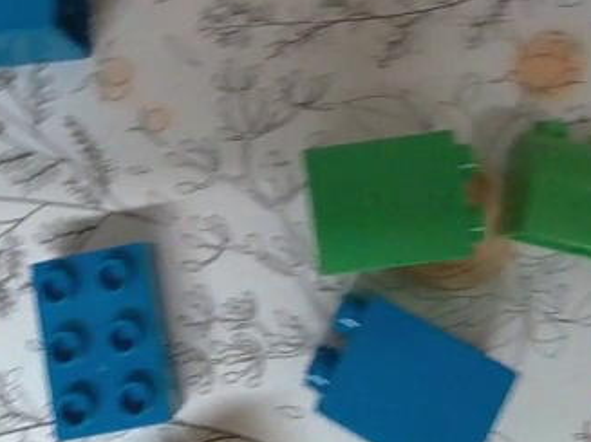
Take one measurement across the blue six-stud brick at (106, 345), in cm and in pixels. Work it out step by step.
Actual size ≈ 4.7 cm
Opposite edges: (91, 251), (120, 429)
Size in pixels = √((120 - 91)² + (429 - 251)²) = 180 px
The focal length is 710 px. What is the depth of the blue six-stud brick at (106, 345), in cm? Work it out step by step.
Depth = focal length × actual size / size in pixels = 710 × 4.7 / 180 = 18.5 cm
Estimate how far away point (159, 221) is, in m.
0.210
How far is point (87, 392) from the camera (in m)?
0.185
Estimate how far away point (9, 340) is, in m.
0.209
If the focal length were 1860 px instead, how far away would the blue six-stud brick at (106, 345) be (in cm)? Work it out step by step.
Depth = focal length × actual size / size in pixels = 1860 × 4.7 / 180 = 48.6 cm
